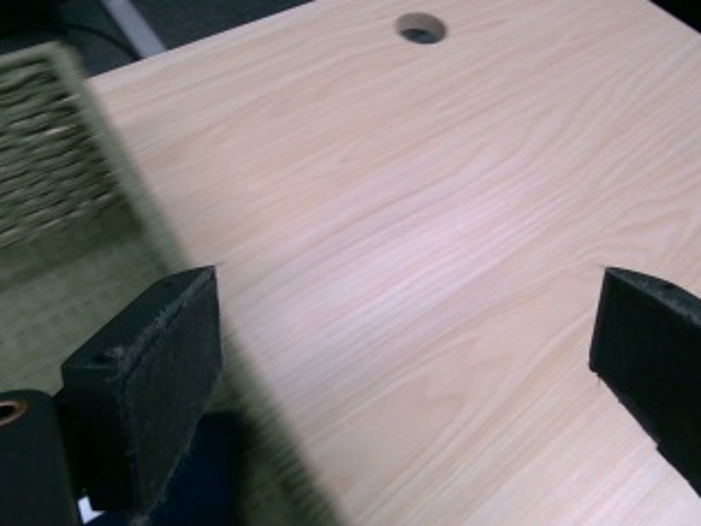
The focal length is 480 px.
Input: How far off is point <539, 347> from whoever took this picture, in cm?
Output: 29.7
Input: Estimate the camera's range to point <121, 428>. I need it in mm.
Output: 64
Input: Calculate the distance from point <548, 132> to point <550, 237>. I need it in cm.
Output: 10.7
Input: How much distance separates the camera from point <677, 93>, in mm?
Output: 431
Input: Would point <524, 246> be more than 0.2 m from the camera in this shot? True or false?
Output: True.
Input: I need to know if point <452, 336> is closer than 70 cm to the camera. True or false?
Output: True.
